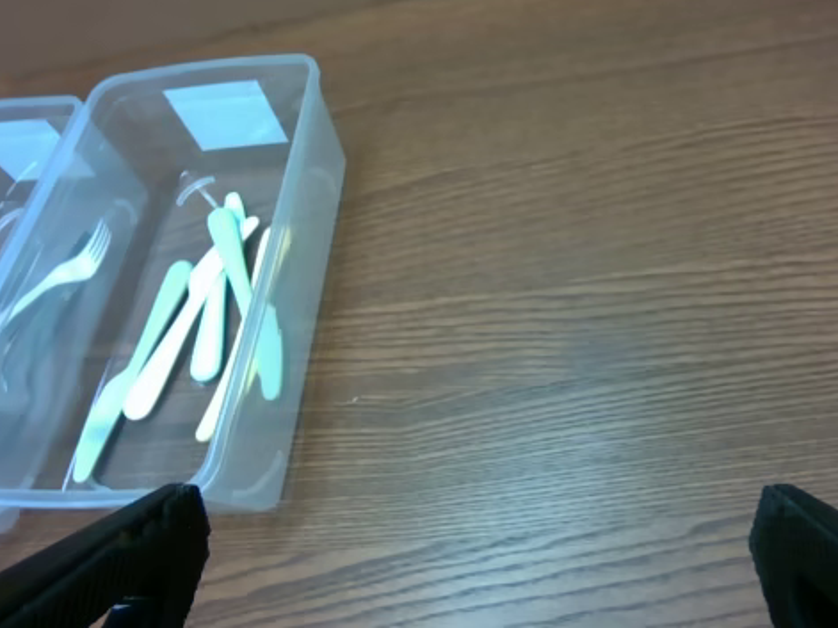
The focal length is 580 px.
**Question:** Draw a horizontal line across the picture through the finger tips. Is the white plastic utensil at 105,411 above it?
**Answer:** Yes

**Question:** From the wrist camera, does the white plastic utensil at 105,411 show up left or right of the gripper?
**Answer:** Left

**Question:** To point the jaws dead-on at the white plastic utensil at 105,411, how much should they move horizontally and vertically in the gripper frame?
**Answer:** 260 millimeters left and 166 millimeters down

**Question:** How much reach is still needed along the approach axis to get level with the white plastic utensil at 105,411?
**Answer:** 265 millimeters

